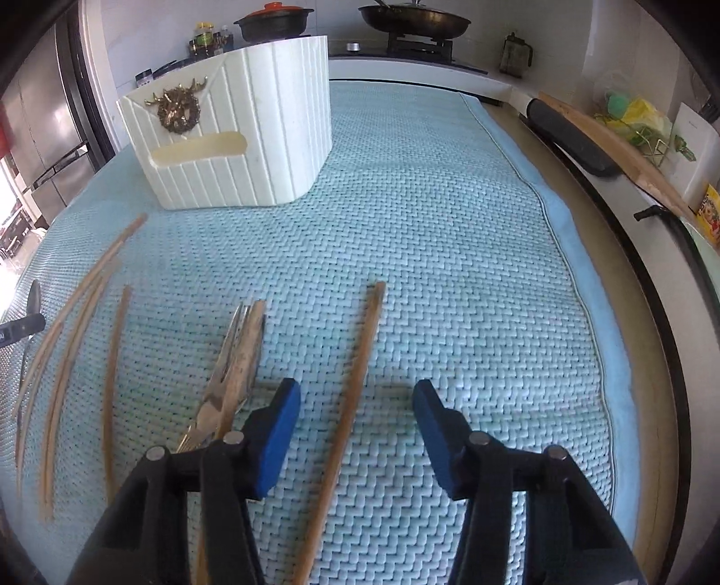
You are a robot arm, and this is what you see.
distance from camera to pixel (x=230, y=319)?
Roughly 14.5 cm from the viewpoint.

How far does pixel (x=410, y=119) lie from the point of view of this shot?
Close to 30.9 cm.

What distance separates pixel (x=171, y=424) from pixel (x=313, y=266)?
They're about 12.3 cm apart.

